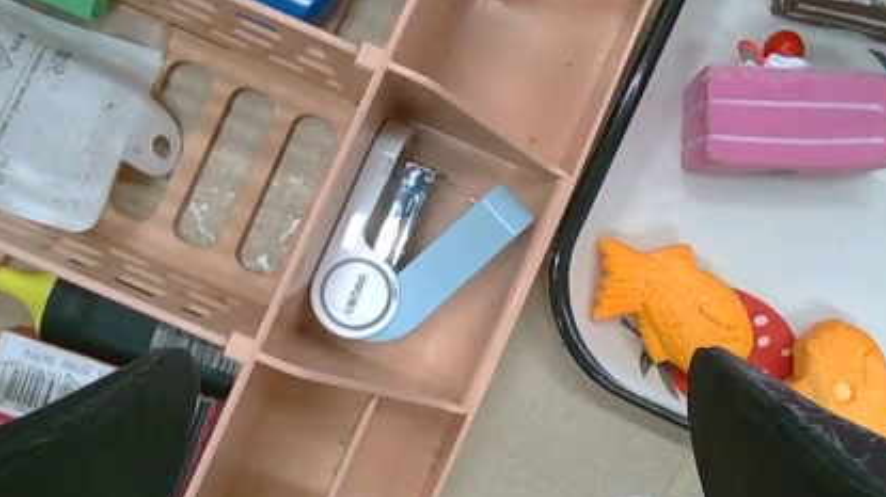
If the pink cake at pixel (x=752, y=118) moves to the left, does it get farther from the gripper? No.
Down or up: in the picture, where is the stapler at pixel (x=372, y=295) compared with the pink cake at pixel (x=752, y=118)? Down.
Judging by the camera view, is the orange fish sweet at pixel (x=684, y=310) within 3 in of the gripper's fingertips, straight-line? No.
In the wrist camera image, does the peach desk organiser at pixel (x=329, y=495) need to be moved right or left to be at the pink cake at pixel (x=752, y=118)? Right.
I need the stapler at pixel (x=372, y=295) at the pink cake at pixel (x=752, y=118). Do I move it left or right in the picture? Right.
